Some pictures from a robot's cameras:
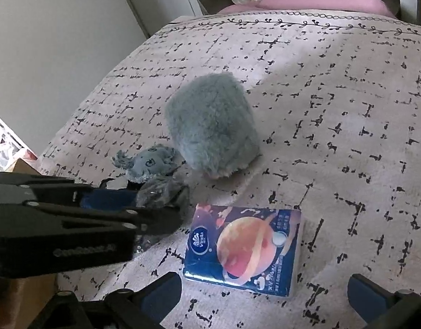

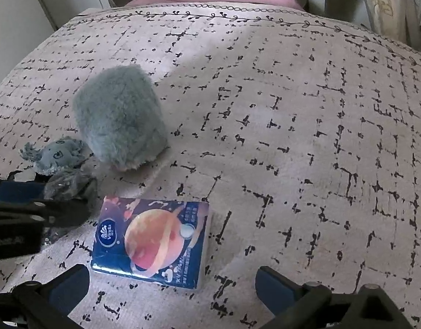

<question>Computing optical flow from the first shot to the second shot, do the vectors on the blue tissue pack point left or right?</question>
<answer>Left</answer>
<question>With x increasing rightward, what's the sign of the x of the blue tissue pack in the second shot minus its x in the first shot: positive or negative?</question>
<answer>Negative</answer>
